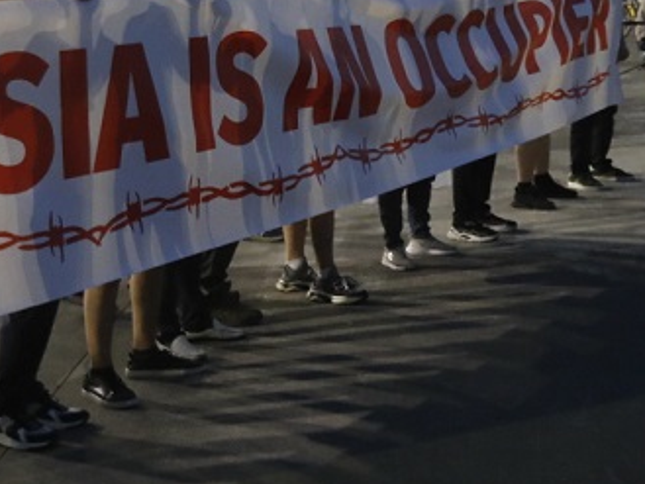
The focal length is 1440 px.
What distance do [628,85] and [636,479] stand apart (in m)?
13.0

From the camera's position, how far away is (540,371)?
5686 millimetres

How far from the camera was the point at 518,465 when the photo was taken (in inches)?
184

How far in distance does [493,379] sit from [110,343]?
149 centimetres

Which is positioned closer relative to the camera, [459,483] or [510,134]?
[459,483]

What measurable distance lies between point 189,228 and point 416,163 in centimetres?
186

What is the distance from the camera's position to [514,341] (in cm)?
613

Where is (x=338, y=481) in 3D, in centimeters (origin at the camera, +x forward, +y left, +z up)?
(470, -6, -75)

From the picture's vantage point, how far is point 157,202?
564 centimetres

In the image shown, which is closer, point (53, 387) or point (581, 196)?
point (53, 387)

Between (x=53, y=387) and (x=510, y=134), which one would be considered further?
(x=510, y=134)

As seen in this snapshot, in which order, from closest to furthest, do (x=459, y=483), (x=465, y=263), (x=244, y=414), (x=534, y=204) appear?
(x=459, y=483) < (x=244, y=414) < (x=465, y=263) < (x=534, y=204)

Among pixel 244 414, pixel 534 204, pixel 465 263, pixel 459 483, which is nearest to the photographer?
pixel 459 483

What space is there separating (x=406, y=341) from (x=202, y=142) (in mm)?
1239

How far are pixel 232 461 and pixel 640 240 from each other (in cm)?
372

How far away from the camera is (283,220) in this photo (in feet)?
20.6

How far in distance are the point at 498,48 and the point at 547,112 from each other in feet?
2.59

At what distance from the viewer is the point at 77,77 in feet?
17.7

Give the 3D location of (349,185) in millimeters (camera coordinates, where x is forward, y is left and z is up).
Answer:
(6773, -135, 265)

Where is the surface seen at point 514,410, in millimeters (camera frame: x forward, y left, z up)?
(5233, -696, -609)

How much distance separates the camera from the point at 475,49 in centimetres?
802

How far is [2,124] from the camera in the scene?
5.13 metres

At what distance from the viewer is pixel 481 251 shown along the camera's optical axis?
8.00 meters
